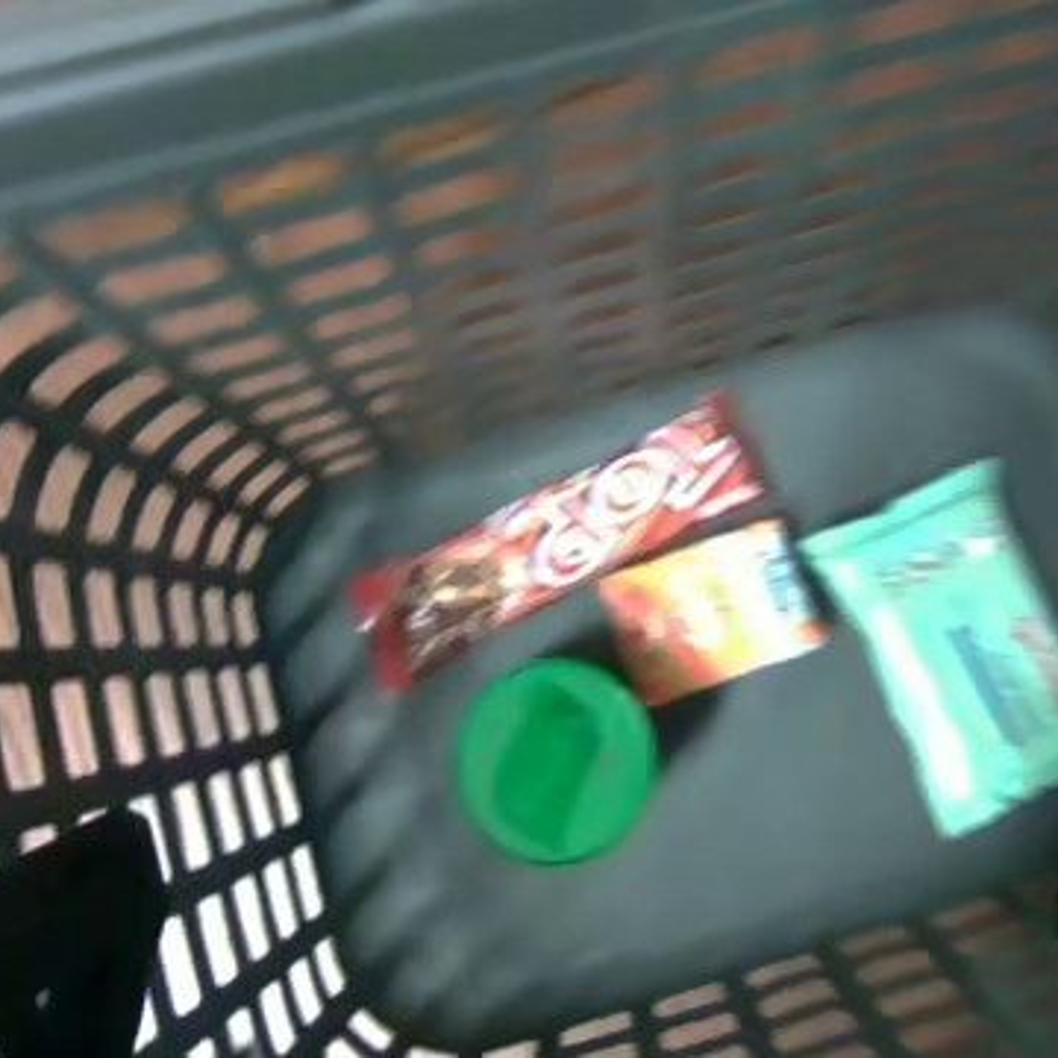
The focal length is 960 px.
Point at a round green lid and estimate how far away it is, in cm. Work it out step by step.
Pixel: (553, 756)
Opposite edges: (464, 807), (648, 715)
Span in the image = √((648 − 464)² + (807 − 715)²) = 206 px
Actual span ≈ 6.5 cm
Depth = focal length × actual span ÷ span in the image = 960 × 6.5 ÷ 206 = 30.3 cm
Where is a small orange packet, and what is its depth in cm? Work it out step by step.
Pixel: (709, 612)
Opposite edges: (621, 645), (795, 581)
Span in the image = √((795 − 621)² + (645 − 581)²) = 185 px
Actual span ≈ 7.1 cm
Depth = focal length × actual span ÷ span in the image = 960 × 7.1 ÷ 185 = 36.8 cm
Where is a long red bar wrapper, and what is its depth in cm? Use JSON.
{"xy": [553, 542], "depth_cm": 38.1}
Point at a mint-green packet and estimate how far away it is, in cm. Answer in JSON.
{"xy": [971, 648], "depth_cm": 36.8}
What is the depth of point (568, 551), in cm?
38.0
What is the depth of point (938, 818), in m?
0.37
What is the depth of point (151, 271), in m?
0.22
